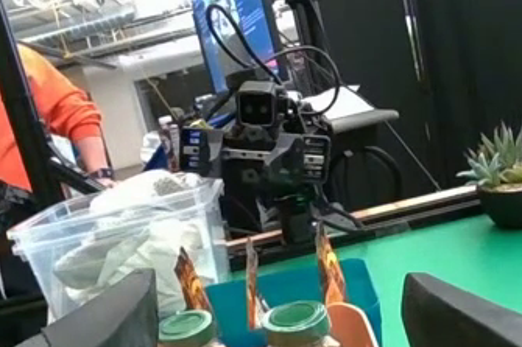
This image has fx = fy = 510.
I need the width of the lid at (295, 324). Measure in cm. -> 4.1
